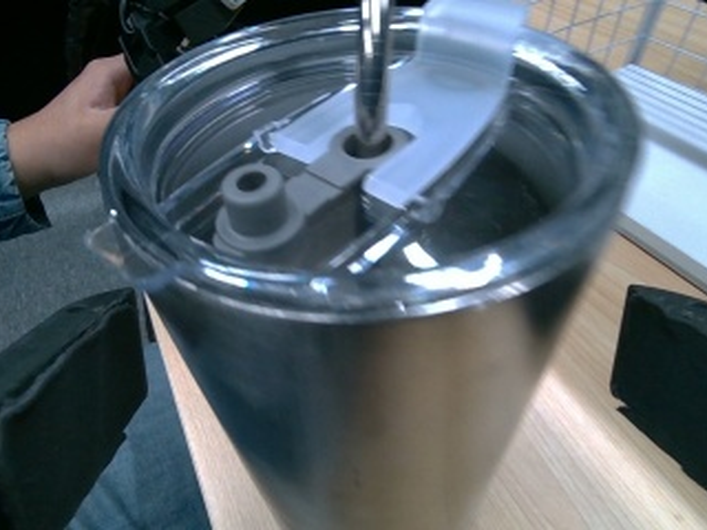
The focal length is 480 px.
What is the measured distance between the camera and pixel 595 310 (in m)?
0.25

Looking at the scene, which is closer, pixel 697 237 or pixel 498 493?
pixel 498 493

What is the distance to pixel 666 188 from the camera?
0.29 metres

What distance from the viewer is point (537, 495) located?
0.19 meters

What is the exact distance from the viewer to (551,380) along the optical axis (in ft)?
0.74

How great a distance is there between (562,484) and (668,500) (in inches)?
1.53

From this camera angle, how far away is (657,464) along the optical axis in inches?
7.82

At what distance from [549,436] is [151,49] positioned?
0.968 ft

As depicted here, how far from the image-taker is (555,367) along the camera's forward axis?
0.756 feet

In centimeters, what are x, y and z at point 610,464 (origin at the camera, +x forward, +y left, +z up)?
(19.9, -10.5, -8.2)

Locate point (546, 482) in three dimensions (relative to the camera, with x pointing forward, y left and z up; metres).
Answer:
(0.196, -0.078, -0.088)

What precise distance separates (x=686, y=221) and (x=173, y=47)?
0.32 meters

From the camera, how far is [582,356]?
0.23 meters

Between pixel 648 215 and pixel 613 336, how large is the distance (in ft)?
0.28

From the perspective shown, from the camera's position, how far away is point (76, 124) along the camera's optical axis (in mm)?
288
